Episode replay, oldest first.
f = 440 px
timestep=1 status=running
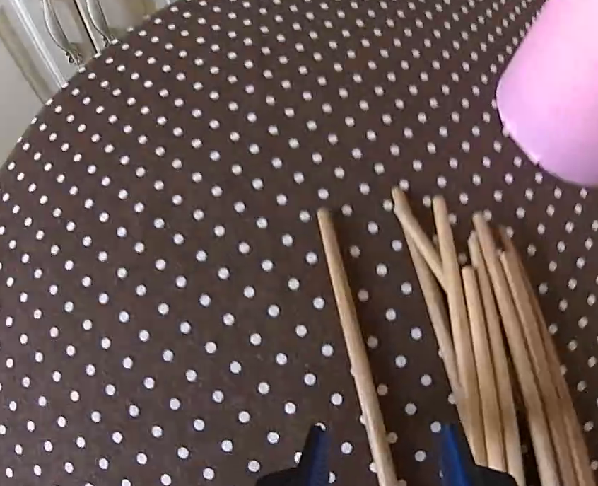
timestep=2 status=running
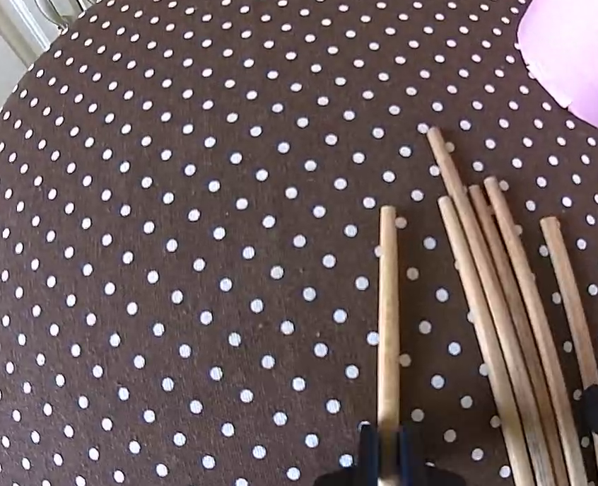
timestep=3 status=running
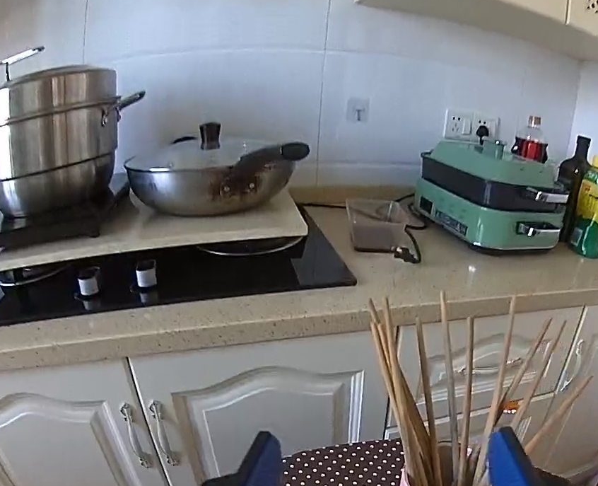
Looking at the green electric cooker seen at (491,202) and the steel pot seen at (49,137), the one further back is the green electric cooker.
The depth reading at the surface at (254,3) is 949 mm.
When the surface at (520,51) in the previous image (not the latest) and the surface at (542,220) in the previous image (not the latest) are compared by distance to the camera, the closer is the surface at (542,220) in the previous image (not the latest).
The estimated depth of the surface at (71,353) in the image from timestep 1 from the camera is 150 mm.
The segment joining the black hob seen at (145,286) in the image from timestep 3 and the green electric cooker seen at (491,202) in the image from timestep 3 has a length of 635 mm.
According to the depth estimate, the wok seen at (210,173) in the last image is 659 mm from the camera.
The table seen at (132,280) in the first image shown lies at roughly 159 mm from the camera.
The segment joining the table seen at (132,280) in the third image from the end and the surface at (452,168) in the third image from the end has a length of 137 mm.
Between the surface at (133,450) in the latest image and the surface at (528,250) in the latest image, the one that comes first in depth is the surface at (133,450) in the latest image.
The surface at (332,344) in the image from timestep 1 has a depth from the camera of 149 mm.
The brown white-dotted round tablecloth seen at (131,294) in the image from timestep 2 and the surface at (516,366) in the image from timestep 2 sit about 125 mm from each other.
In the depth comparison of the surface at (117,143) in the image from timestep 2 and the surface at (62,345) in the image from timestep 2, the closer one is the surface at (62,345) in the image from timestep 2.
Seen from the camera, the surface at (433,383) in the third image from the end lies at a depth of 143 mm.
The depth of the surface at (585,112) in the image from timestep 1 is 142 mm.
